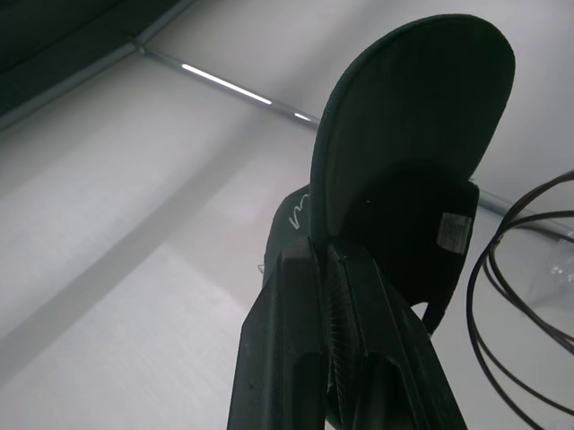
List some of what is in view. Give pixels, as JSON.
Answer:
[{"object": "dark teal-grey fabric cap", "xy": [413, 152]}]

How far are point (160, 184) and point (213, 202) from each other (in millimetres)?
148

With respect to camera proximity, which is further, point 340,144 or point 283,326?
point 340,144

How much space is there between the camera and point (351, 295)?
7.1 cm

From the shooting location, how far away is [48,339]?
0.676 m

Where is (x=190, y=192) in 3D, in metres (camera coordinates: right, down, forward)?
(-0.226, -0.059, 0.829)

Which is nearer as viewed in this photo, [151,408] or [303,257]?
[303,257]

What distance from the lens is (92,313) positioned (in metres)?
0.697

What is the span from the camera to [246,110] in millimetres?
938

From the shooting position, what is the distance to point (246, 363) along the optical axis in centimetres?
6.3

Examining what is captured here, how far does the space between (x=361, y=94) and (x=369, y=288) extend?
54 mm

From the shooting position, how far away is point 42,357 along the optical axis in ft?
2.158

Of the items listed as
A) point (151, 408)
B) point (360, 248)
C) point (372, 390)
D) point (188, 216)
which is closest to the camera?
point (372, 390)

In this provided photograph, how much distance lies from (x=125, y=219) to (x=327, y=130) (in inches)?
32.21

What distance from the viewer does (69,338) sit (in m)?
0.673

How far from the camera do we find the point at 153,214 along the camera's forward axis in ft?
2.657

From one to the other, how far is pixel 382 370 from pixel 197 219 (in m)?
0.761

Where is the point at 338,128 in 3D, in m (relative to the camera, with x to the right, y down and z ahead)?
(0.013, -0.023, 0.092)
